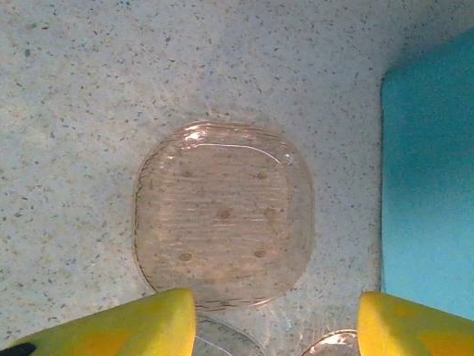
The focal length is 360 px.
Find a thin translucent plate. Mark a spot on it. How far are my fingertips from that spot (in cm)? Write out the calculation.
Where the fingertips would meet: at (275, 310), depth: about 9.3 cm
Thin translucent plate: at (224, 194), depth: about 29.4 cm
Forward = object depth - fingertip depth = 29.4 - 9.3 = 20.1 cm
Right of the fingertips: about -3.9 cm
Down from the fingertips: about -2.1 cm
Total distance = sqrt(forward^2 + right^2 + down^2) = sqrt(20.1^2 + (-3.9)^2 + (-2.1)^2) = 20.6 cm
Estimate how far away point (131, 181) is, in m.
0.267
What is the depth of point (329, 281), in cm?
33.3
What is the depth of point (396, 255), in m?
0.337
